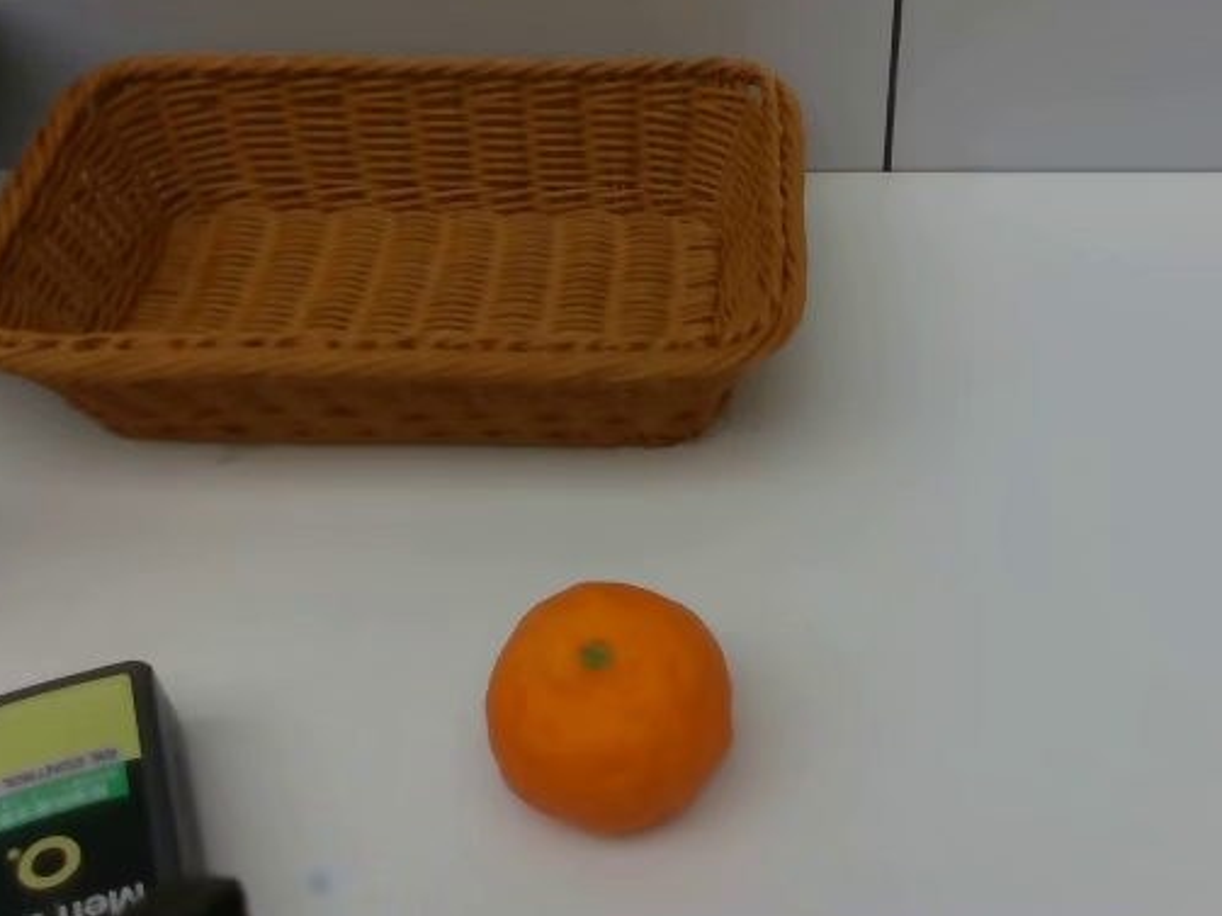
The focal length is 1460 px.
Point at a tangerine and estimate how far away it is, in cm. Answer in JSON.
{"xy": [608, 708], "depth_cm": 40.2}
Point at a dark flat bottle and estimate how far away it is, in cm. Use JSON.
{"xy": [69, 810], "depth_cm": 40.4}
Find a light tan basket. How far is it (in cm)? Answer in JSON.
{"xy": [399, 385], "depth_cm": 50.9}
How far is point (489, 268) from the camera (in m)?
0.625
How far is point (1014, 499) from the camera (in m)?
0.539
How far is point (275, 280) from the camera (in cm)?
61.6
